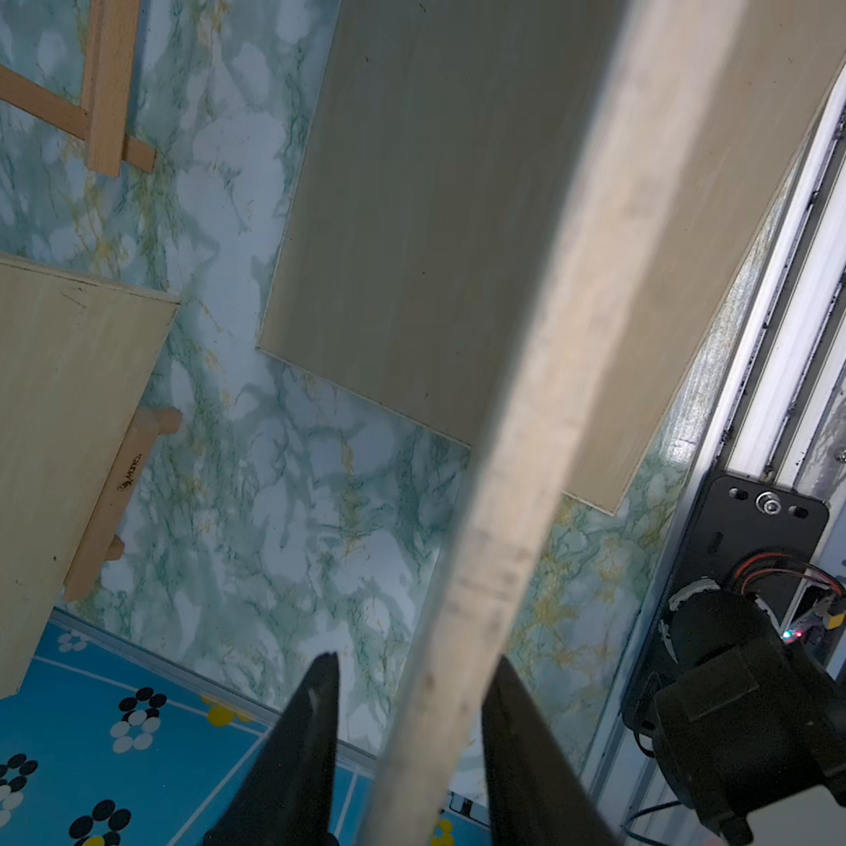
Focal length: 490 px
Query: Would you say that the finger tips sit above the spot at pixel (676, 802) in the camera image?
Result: Yes.
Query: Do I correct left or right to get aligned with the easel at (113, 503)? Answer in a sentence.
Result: To grasp the easel at (113, 503), the jaws have to slide left.
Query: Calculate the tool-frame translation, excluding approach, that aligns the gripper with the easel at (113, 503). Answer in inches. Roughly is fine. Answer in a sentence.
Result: To line the gripper up with the easel at (113, 503) in its own frame, it should move 10in to the left and 7in down.
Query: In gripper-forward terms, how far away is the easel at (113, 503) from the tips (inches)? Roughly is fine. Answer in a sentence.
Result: The forward distance from the fingertips along the approach axis to the easel at (113, 503) is 12in.
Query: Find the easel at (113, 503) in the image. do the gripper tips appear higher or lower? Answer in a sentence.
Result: The gripper tips are lower in the image.
